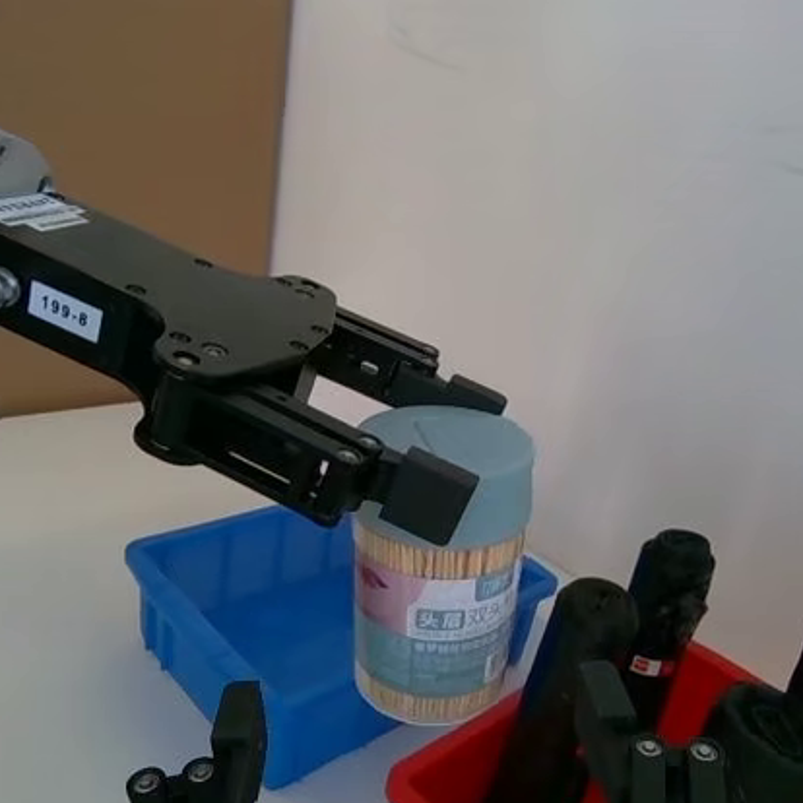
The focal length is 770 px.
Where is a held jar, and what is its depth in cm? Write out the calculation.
Location: (441, 575)
Endpoints: (355, 559), (518, 573)
Apparent span = sqrt((518 - 355)^2 + (573 - 559)^2) = 164 px
Actual span ≈ 4.3 cm
Distance = focal length * actual span / apparent span = 770 * 4.3 / 164 = 20.2 cm
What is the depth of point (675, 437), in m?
0.57
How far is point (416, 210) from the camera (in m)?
0.73
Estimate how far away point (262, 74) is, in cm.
80.8
